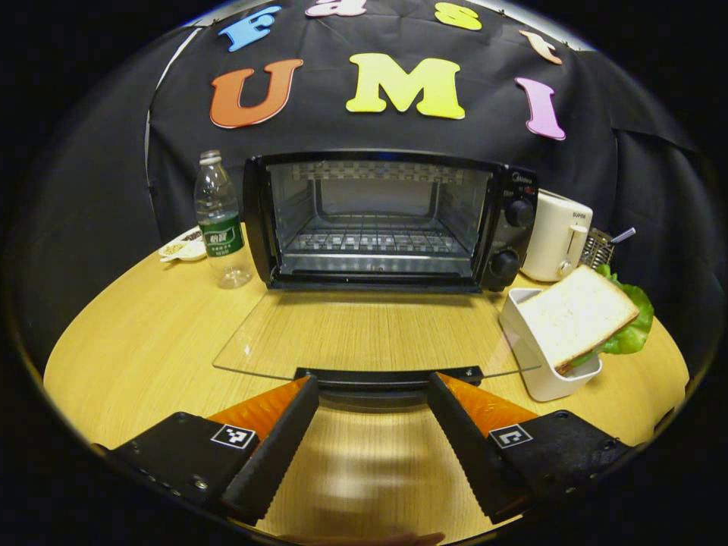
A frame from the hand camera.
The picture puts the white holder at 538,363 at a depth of 6.1 inches.
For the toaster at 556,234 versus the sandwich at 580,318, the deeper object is the toaster.
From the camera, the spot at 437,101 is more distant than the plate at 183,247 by 2.8 inches.
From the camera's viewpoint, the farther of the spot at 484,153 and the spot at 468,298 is the spot at 484,153.
